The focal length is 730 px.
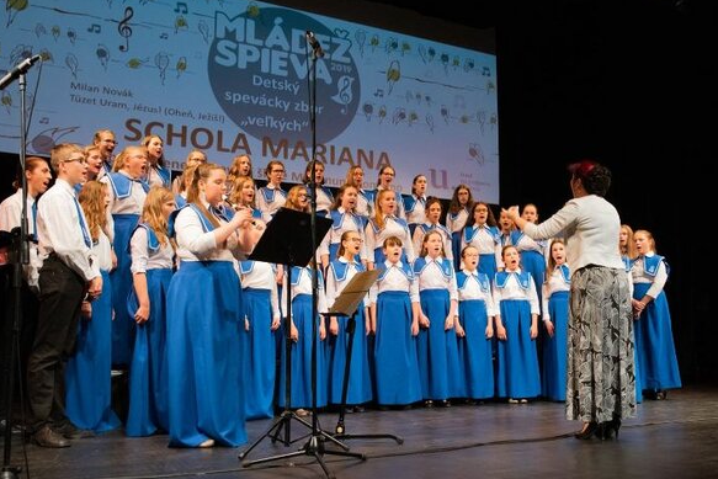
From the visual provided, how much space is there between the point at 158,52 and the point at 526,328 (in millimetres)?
4369

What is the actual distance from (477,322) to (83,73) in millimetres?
4200

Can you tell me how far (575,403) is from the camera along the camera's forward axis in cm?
431

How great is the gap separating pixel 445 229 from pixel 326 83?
77.7 inches

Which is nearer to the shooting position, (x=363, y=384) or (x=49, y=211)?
(x=49, y=211)

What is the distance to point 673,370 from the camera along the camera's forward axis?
23.5ft

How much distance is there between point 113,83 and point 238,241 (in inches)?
125

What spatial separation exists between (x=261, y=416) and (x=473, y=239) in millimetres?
2959

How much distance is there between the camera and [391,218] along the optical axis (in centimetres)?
696

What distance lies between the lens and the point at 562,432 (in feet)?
15.1

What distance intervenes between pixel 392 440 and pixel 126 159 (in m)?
2.88

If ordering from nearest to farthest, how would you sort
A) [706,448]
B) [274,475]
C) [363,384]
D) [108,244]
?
[274,475], [706,448], [108,244], [363,384]

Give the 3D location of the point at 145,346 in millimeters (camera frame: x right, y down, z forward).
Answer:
(-1448, 728, 4976)

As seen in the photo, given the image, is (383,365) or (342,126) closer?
(383,365)

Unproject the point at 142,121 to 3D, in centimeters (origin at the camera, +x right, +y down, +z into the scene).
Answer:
(-196, -107, 665)

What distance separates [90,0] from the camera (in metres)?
6.48

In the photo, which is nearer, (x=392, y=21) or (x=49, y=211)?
(x=49, y=211)

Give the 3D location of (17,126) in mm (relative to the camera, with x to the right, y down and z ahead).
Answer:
(-2814, -935, 6061)

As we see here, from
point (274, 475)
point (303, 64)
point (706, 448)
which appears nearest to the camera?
point (274, 475)

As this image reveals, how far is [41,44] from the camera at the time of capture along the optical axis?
6.20 meters

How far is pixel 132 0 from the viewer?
22.0ft

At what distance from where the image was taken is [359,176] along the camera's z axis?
6913 mm

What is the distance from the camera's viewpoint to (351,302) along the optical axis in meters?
3.93
